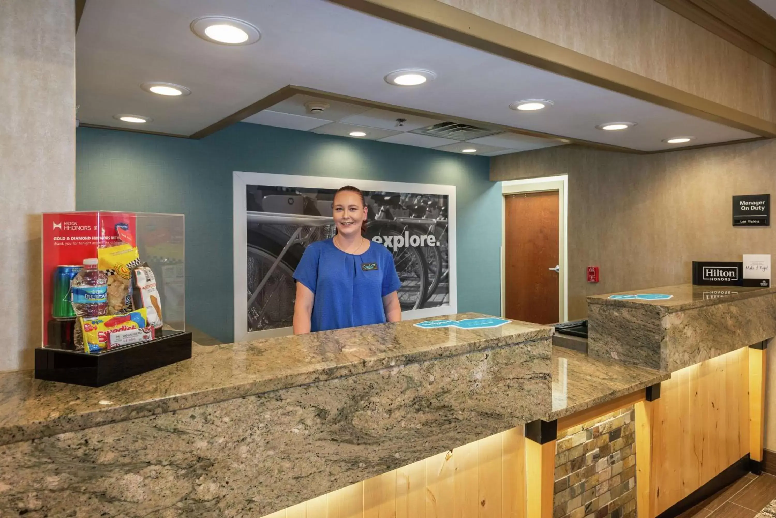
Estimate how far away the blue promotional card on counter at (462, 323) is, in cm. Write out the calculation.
Endpoints: (415, 326), (510, 321)
True size ~ 31.8 cm
Size in the image = sqrt((510 - 415)**2 + (326 - 321)**2) = 95 px
Focal length ~ 490 px
Depth = focal length * true size / size in the image = 490 * 31.8 / 95 = 164.0 cm
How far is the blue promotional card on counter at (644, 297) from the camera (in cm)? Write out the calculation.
Endpoints: (608, 297), (672, 297)
True size ~ 33.2 cm
Size in the image = 672 - 608 = 64 px
Depth = focal length * true size / size in the image = 490 * 33.2 / 64 = 254.2 cm
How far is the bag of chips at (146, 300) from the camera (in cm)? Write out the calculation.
Endpoints: (143, 264), (156, 329)
True size ~ 15.2 cm
Size in the image = sqrt((156 - 143)**2 + (329 - 264)**2) = 66 px
Depth = focal length * true size / size in the image = 490 * 15.2 / 66 = 112.8 cm
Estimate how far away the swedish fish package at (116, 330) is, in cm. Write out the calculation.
Endpoints: (82, 339), (154, 328)
True size ~ 15.3 cm
Size in the image = sqrt((154 - 82)**2 + (339 - 328)**2) = 73 px
Depth = focal length * true size / size in the image = 490 * 15.3 / 73 = 102.7 cm
